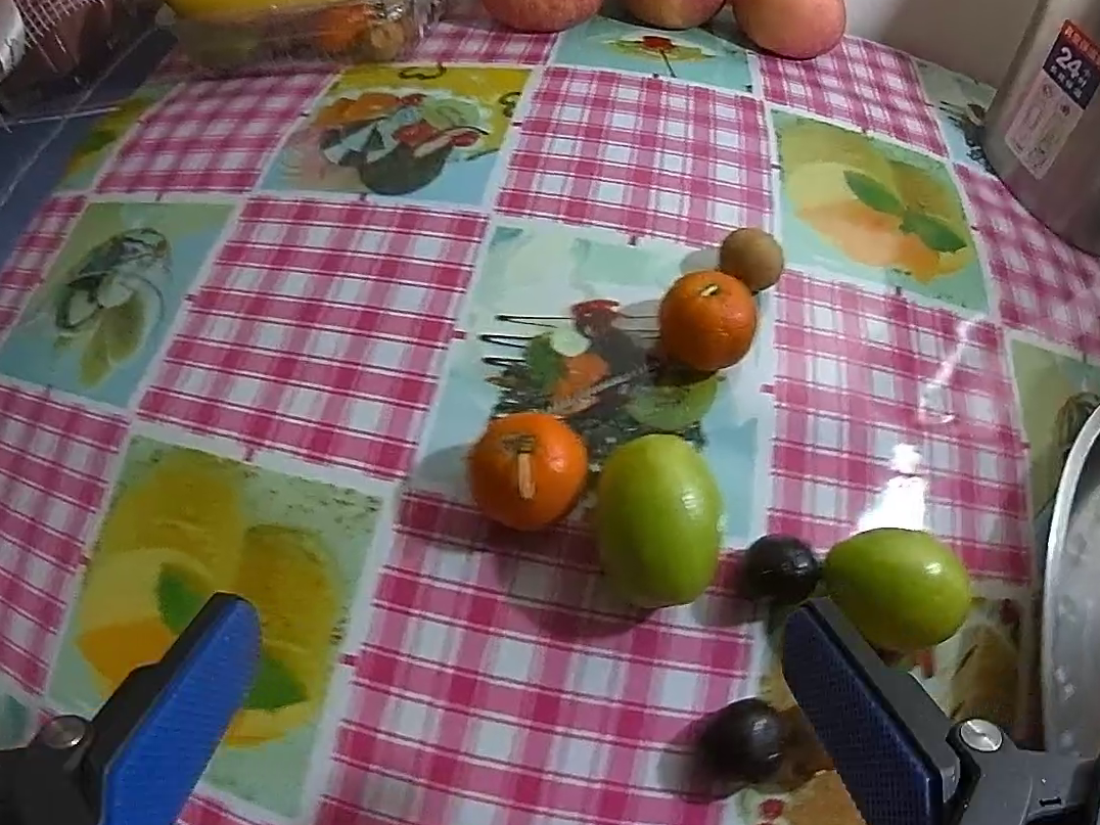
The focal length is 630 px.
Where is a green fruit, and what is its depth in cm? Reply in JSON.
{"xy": [655, 490], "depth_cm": 17.0}
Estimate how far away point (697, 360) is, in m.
0.211
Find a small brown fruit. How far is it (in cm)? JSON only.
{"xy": [751, 255], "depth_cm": 22.5}
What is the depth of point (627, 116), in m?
0.286
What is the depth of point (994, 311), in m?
0.233
